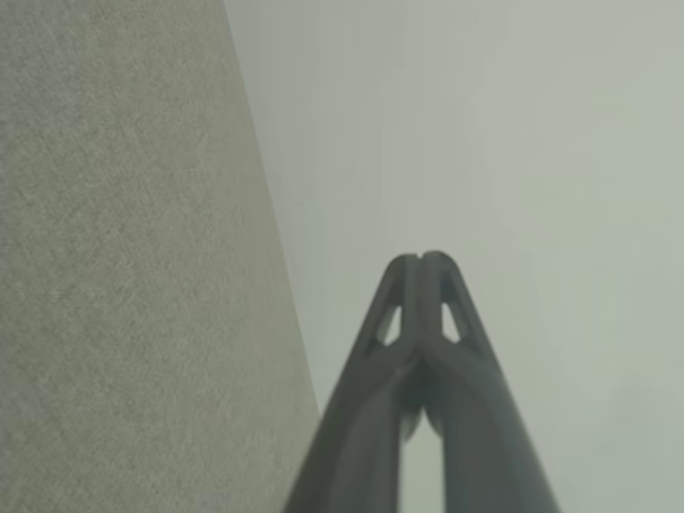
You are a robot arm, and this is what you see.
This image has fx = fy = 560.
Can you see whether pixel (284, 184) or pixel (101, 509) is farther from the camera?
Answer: Farther: pixel (284, 184)
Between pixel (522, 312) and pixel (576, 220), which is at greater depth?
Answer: Pixel (522, 312), I'd say.
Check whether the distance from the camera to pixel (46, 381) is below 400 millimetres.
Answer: yes
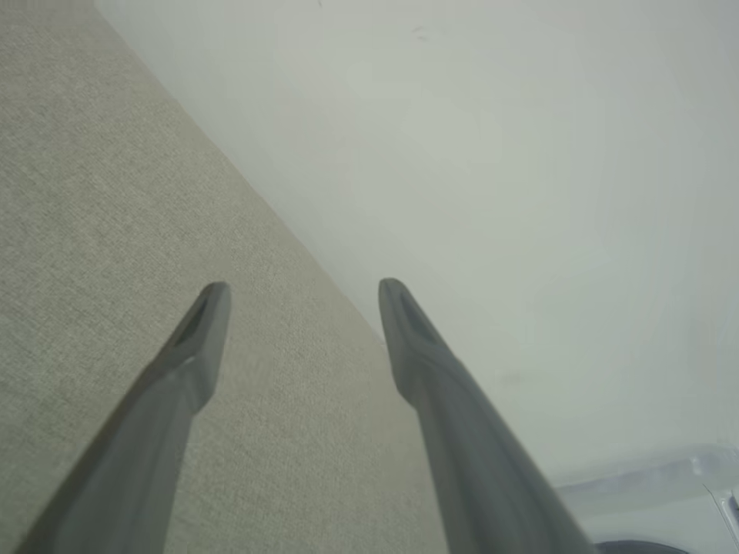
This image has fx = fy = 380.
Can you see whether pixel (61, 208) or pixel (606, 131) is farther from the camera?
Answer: Farther: pixel (606, 131)
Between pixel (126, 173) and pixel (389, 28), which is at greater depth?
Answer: Pixel (389, 28), I'd say.
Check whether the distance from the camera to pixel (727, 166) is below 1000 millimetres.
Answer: yes
